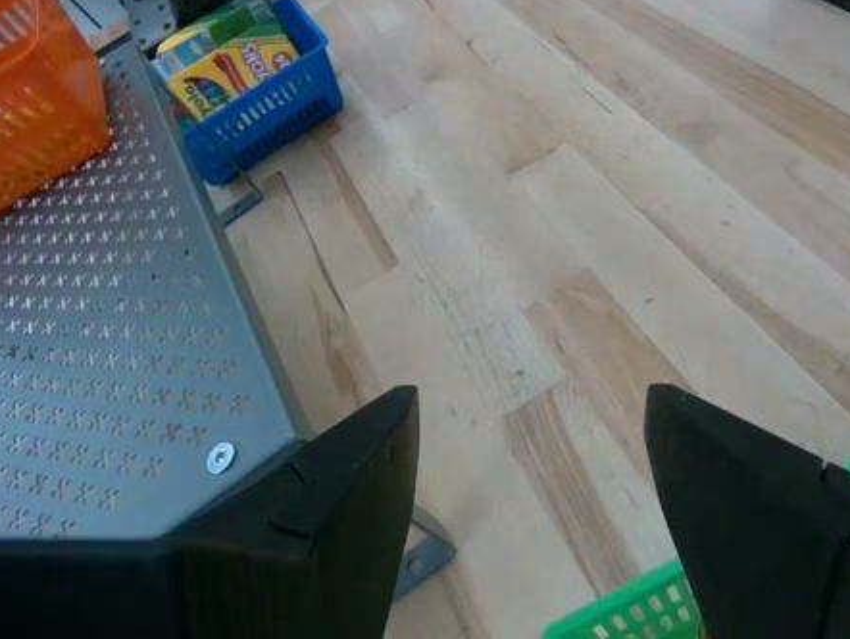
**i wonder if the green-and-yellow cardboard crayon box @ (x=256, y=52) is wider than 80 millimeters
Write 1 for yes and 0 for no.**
0

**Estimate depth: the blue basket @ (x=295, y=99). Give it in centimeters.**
46.9 centimeters.

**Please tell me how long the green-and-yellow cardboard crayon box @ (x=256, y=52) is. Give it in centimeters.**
9.2 centimeters.

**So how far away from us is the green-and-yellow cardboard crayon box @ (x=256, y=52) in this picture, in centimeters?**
47.4 centimeters.

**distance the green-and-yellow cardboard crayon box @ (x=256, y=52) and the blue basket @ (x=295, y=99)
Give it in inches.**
1.9 inches.

